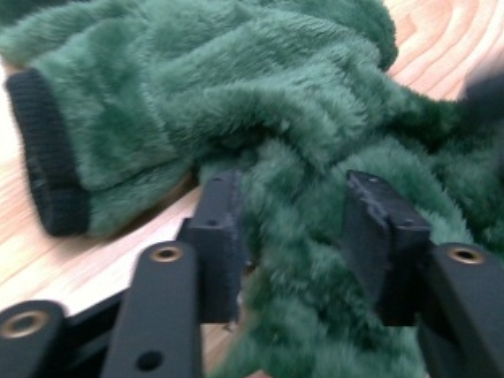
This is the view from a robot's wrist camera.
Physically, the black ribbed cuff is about 5.3 centimeters in length.
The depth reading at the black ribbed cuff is 10.6 centimeters.
